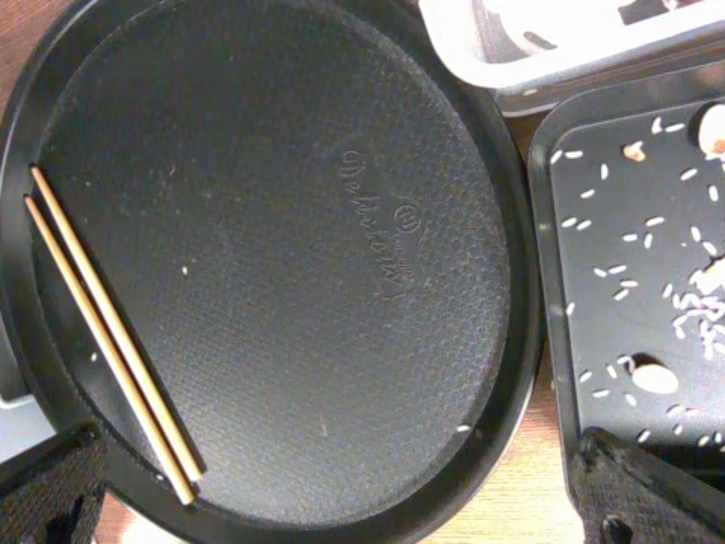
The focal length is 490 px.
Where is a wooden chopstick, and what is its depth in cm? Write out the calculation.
Pixel: (94, 286)
Opposite edges: (32, 166), (196, 480)
Apparent size = √((196 - 32)² + (480 - 166)²) = 354 px
Physical size ≈ 24.3 cm
Distance from the camera = focal length · physical size / apparent size = 490 · 24.3 / 354 = 33.6 cm
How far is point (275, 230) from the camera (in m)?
0.281
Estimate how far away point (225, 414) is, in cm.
31.9
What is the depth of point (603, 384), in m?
0.234
